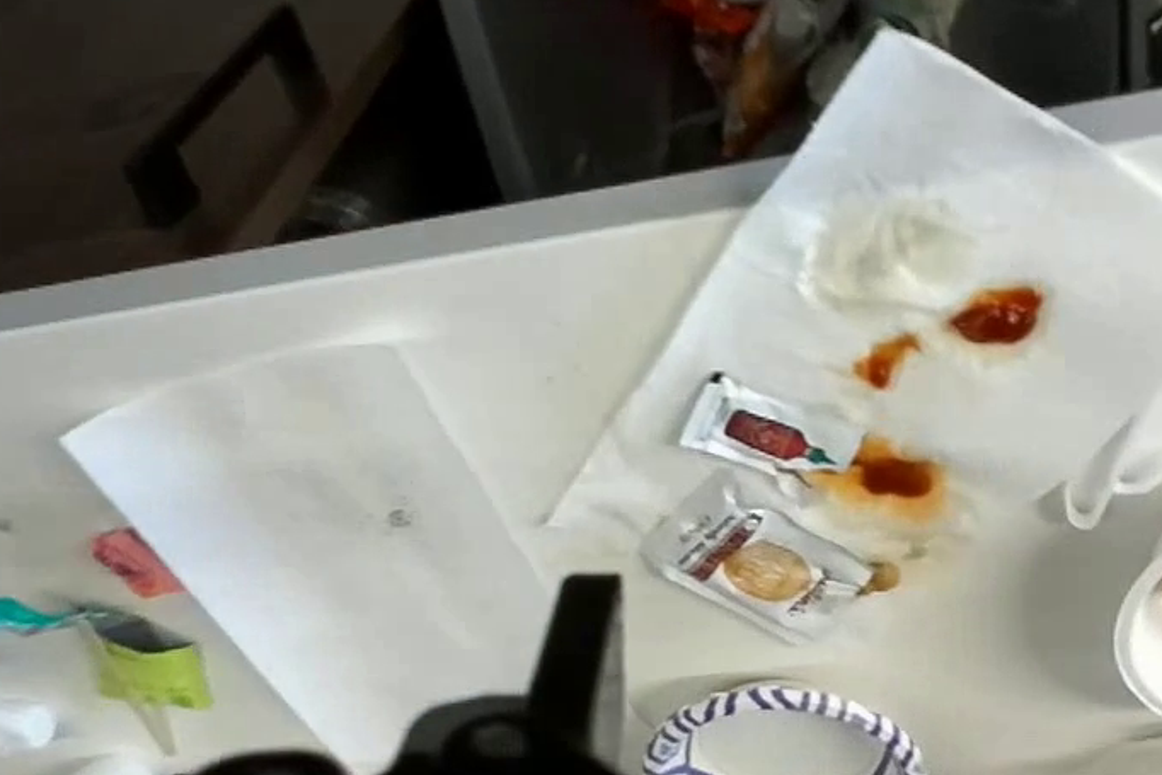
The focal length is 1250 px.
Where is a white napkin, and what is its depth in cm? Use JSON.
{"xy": [941, 198], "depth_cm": 47.2}
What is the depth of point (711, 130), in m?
0.98
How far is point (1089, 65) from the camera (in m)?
0.75
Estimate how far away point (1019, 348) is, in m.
0.51
